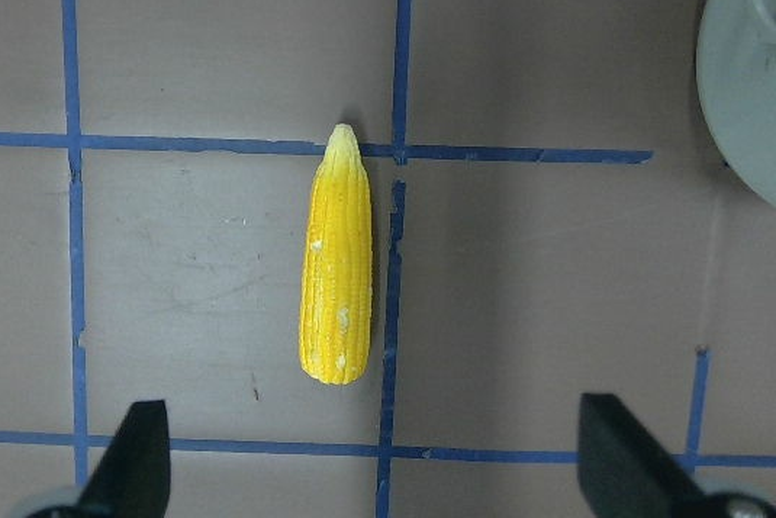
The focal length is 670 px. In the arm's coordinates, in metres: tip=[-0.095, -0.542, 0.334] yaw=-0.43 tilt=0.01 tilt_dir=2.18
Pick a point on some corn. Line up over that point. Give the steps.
Corn: pixel (337, 263)
Where the gripper would land: (340, 210)
Error right in the picture ≈ -0.003 m
Error up in the picture ≈ -0.036 m
Picture right, in the arm's axes = (cos(yaw), sin(yaw)) = (cos(-0.43), sin(-0.43)) = (0.909, -0.417)
Picture up, in the arm's axes = (-sin(yaw), cos(yaw)) = (0.417, 0.909)
Move = error right · picture right + error up · picture up = -0.003 · (0.909, -0.417) + (-0.036) · (0.417, 0.909) = (-0.018, -0.031) m
New position = tip + move = (-0.095, -0.542) + (-0.018, -0.031) = (-0.113, -0.573) m
Length of the move = √((-0.018)² + (-0.031)²) = 0.036 m
Lined up before moving (within 0.02 m)? 0.036 ≥ 0.02, so no
